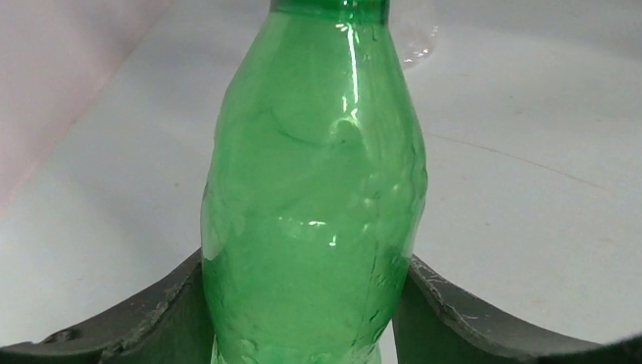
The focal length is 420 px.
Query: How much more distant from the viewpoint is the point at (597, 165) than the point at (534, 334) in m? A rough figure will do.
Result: 0.23 m.
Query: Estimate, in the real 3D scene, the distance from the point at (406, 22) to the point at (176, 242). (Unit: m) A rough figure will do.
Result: 0.32 m.
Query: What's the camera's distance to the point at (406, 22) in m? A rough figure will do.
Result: 0.45 m.
